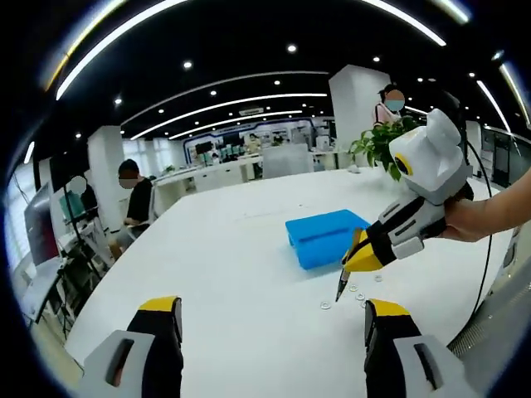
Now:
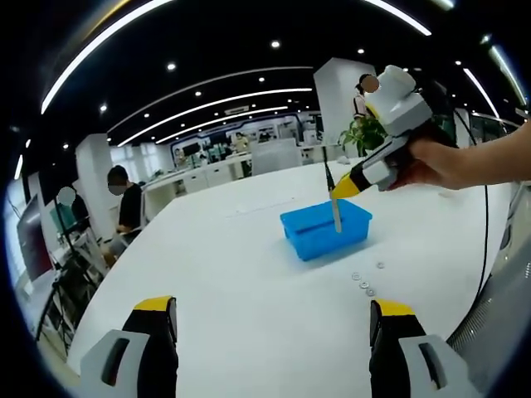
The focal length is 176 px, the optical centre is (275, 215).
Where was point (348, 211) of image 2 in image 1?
[351, 222]
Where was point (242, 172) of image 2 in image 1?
[253, 174]
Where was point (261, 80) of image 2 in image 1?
[277, 83]
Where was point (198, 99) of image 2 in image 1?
[213, 99]
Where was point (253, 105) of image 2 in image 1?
[267, 108]
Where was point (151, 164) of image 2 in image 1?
[163, 159]
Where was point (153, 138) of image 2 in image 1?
[166, 134]
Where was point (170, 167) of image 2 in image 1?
[182, 164]
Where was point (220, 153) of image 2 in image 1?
[232, 153]
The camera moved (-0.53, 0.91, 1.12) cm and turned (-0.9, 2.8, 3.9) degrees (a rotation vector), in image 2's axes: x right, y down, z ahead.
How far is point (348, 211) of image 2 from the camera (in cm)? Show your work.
Same point in image 1: (351, 222)
Lens distortion: too large to triangulate
Estimated depth ≈ 40.6 cm
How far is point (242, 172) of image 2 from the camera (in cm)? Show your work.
Same point in image 1: (253, 174)
Lens distortion: small
Without the rotation = (253, 174) rotated by (0.9, -2.8, -3.9) degrees = (241, 173)
Disparity in x = 241 − 242 = -1 px, too small to triangulate
Estimated depth ≈ 356.3 cm
